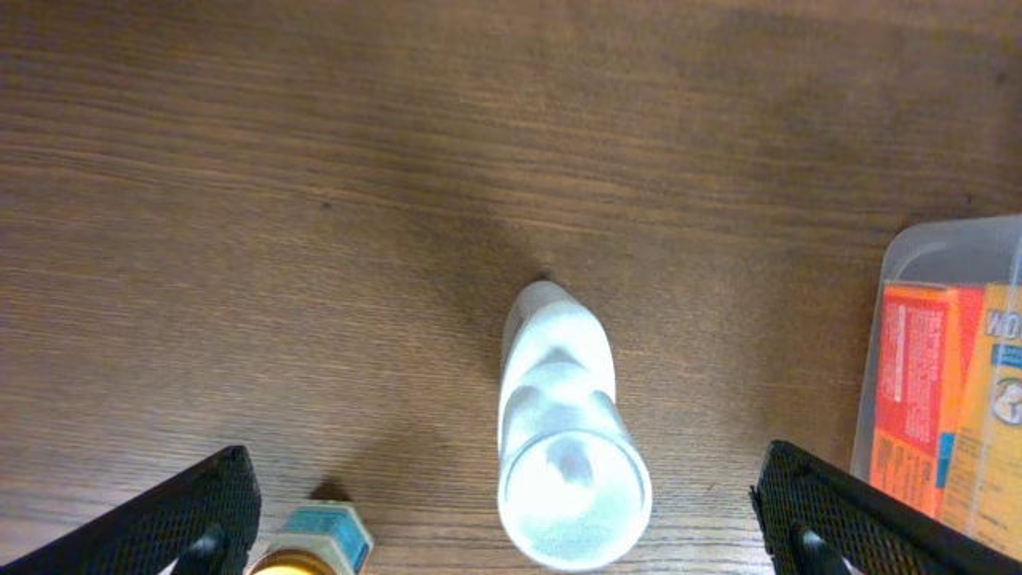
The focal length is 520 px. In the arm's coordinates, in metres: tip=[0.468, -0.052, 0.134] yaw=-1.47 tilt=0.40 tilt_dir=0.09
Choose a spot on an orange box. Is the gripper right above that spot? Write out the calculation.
Orange box: pixel (931, 312)
Going straight down, the gripper lands at: (510, 460)
Gap right in the image ≈ 0.166 m
Gap up in the image ≈ 0.020 m
Image right, in the arm's axes = (cos(yaw), sin(yaw)) = (cos(-1.47), sin(-1.47)) = (0.101, -0.995)
Image up, in the arm's axes = (-sin(yaw), cos(yaw)) = (0.995, 0.101)
Move = gap right · image right + gap up · image up = 0.166 · (0.101, -0.995) + 0.020 · (0.995, 0.101) = (0.037, -0.163) m
New position = tip + move = (0.468, -0.052) + (0.037, -0.163) = (0.505, -0.215) m
Length of the move = √(0.037² + (-0.163)²) = 0.167 m
Lined up (within 0.02 m)? 0.167 ≥ 0.02, so no
